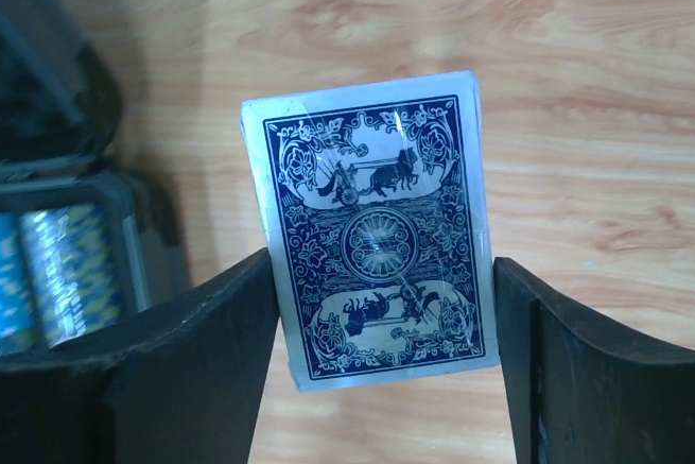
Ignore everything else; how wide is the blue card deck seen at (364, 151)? I'd put it at 64 mm.
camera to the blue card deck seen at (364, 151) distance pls 129 mm.
